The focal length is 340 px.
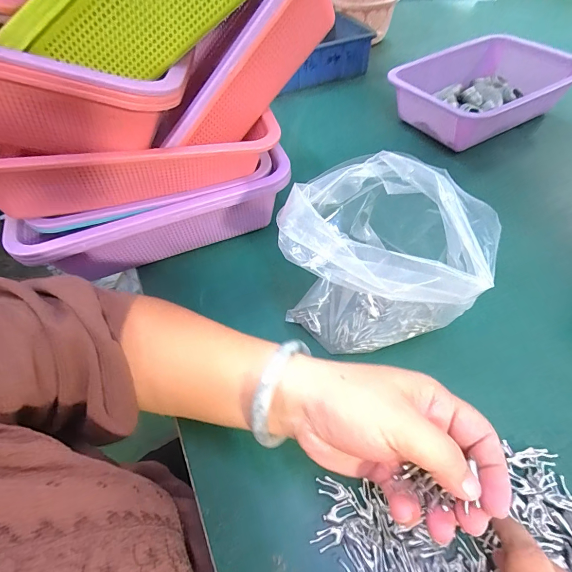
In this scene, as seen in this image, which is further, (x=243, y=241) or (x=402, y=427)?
(x=243, y=241)

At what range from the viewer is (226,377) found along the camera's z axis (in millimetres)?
225

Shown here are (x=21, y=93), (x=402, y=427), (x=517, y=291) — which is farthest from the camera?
(x=517, y=291)

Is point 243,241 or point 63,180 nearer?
point 63,180

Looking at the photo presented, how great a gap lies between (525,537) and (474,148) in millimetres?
523

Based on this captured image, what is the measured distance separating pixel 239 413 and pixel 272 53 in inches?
12.32

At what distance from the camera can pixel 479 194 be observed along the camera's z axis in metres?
0.478

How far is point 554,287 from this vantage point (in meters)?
0.382

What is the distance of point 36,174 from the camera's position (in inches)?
11.14

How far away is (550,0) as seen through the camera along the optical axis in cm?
85.9

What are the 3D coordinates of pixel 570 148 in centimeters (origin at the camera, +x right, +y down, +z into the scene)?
(43.7, -21.2, 53.1)

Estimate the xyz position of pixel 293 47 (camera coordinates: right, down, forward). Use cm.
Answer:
(0.7, -23.2, 33.5)

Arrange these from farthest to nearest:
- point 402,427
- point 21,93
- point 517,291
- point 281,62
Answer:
point 517,291, point 281,62, point 21,93, point 402,427

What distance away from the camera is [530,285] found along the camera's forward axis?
38.3 centimetres

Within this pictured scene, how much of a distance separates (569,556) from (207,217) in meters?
0.401

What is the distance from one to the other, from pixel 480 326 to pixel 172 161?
1.133 ft

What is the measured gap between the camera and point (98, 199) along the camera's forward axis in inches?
13.39

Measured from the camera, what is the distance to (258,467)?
281 mm

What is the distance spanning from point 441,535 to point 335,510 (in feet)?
0.347

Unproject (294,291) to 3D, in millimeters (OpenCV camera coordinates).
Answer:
(10, 6, 391)

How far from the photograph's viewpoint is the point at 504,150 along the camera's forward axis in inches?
21.02

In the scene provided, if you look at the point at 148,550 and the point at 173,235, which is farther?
the point at 173,235

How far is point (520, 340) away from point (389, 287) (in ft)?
0.676
